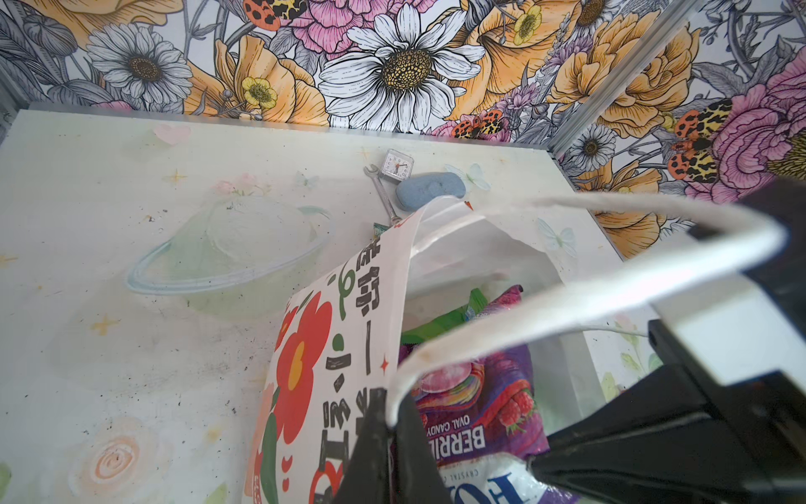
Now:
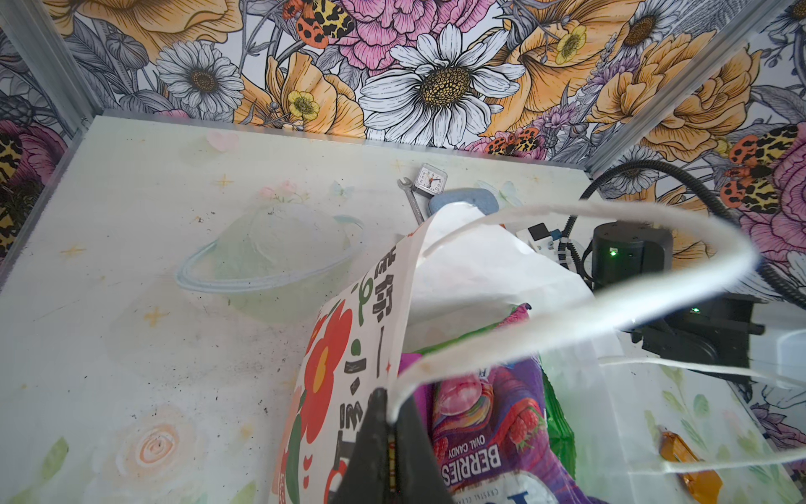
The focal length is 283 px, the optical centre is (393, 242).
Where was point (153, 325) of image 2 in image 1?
[102, 334]
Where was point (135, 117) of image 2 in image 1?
[69, 110]
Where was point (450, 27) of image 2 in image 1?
[407, 7]
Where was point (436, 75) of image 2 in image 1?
[397, 58]
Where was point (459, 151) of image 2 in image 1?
[426, 136]
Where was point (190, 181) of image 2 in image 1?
[137, 178]
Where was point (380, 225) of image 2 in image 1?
[347, 214]
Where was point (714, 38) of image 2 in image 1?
[659, 17]
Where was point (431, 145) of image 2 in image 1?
[397, 131]
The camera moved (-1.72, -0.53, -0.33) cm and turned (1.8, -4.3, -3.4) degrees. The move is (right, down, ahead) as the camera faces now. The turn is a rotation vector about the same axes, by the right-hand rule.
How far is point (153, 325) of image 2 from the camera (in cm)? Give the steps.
In image 1: (102, 334)
Lens distortion: small
Corrected for the turn = (102, 334) rotated by (-1.8, 4.3, 3.4) degrees = (136, 321)
Disparity in x = 136 − 153 = -17 px
Pixels from centre = 136 − 393 = -257 px
Depth = (focal length × move right − pixels from centre × move ahead) ÷ disparity = (283 × (-1.72) − (-257) × (-0.33)) ÷ (-17) = (-486.76 − 84.81) ÷ (-17) = -571.57 ÷ (-17) = 33.6 cm
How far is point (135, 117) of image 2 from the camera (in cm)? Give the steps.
In image 1: (69, 110)
Lens distortion: small, but non-square pixels can throw off triangulation
Estimated depth ≈ 49.9 cm
